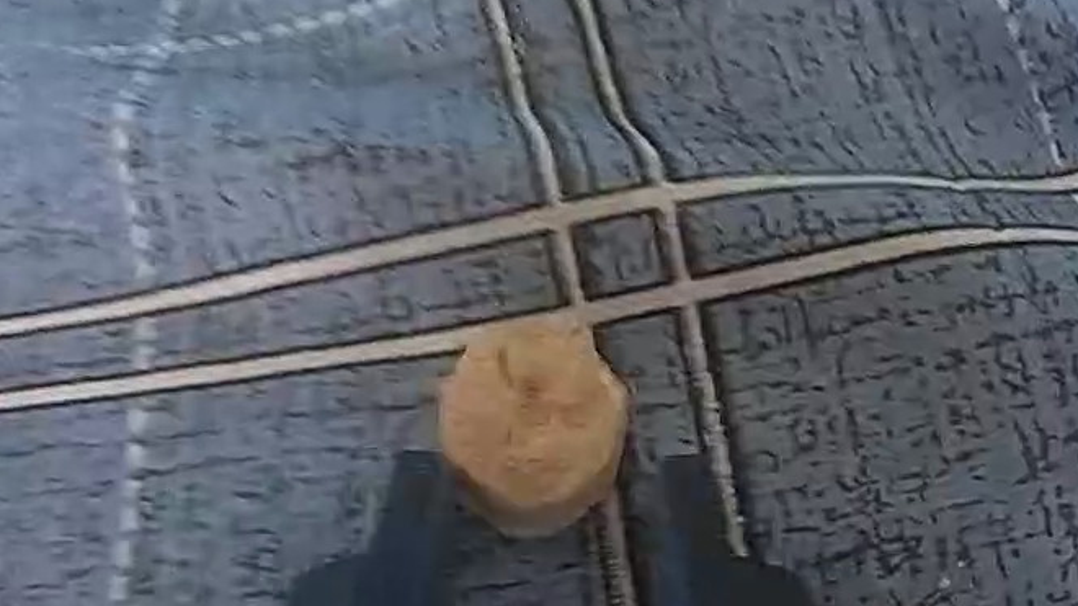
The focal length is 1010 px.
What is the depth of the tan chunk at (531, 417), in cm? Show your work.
True size ≈ 2.6 cm
Opposite edges: (480, 333), (587, 510)
Size in the image = √((587 − 480)² + (510 − 333)²) = 207 px
Distance = focal length × true size / size in the image = 1010 × 2.6 / 207 = 12.7 cm
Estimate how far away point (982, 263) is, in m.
0.140
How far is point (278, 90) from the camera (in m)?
0.177
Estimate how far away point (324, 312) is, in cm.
14.9
